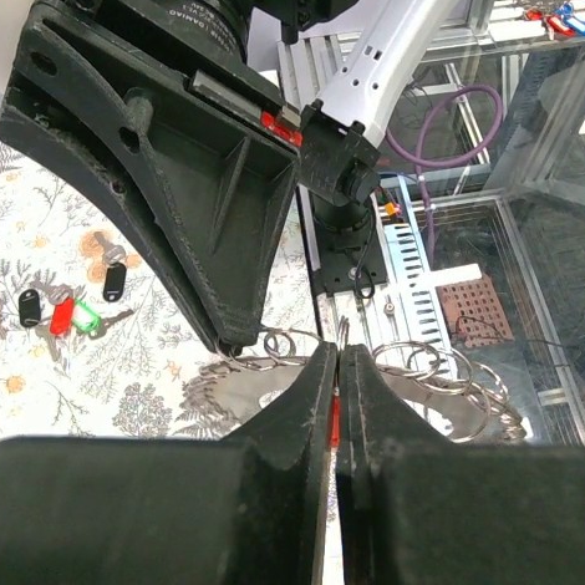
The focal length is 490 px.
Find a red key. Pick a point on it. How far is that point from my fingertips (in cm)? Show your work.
Where the fingertips would meet: at (335, 353), depth ≈ 14.9 cm
Red key: at (64, 311), depth ≈ 52.3 cm
Ahead = object depth − fingertip depth = 52.3 − 14.9 = 37.4 cm
Right of the fingertips ≈ -30.5 cm
Down from the fingertips ≈ 0.2 cm
Distance = √(ahead² + right² + down²) = √(37.4² + (-30.5)² + 0.2²) = 48.3 cm
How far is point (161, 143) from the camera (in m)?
0.177
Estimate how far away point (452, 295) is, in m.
0.531
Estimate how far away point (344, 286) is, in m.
0.527
